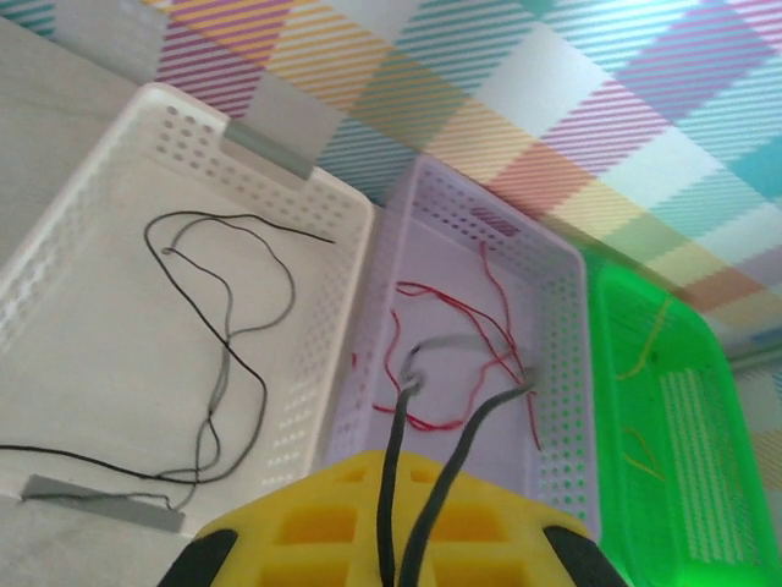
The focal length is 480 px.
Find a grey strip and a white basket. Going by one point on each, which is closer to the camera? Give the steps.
Grey strip: at (273, 152), depth ≈ 40.9 cm
White basket: at (110, 361), depth ≈ 34.9 cm
Compare the depths: 34.9 < 40.9
Answer: white basket
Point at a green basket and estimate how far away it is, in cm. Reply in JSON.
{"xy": [682, 502], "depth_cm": 60.9}
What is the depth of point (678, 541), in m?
0.589
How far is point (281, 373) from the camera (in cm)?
41.5
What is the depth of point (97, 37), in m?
0.435
